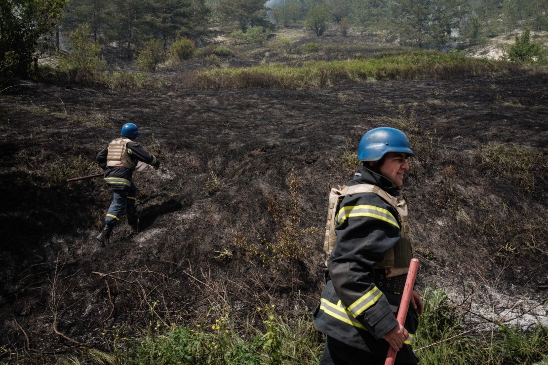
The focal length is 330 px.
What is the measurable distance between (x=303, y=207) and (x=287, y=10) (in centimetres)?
6086

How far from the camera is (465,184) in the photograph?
5.09 meters

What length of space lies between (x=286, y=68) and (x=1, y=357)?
1475 centimetres

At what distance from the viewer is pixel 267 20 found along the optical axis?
45.5 metres

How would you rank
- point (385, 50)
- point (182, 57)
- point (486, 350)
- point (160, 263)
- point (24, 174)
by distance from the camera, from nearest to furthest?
point (486, 350)
point (160, 263)
point (24, 174)
point (182, 57)
point (385, 50)

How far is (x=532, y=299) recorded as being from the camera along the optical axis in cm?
353

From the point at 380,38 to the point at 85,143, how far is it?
47.9 metres

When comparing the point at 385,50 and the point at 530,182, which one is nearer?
the point at 530,182

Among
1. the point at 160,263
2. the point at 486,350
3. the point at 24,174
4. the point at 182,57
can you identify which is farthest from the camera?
the point at 182,57

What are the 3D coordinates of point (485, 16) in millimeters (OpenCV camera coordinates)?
(30945, -24373, 47750)

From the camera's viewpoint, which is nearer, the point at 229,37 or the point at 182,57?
the point at 182,57

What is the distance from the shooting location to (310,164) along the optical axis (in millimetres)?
5809

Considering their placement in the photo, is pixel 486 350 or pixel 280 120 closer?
pixel 486 350

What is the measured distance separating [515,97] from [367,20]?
51.7m

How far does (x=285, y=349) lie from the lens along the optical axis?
2.76 meters

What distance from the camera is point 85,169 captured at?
5.64m

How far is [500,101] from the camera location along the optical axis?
340 inches

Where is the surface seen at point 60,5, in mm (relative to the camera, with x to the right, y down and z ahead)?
(-6103, -5084, 9352)

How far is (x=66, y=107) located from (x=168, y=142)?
3607 millimetres

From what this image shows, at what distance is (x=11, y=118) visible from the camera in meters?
6.95

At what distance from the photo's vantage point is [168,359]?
2.51 metres

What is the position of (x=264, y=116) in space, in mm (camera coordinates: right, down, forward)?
(-249, -1800, 8914)

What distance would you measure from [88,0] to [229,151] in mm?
30436
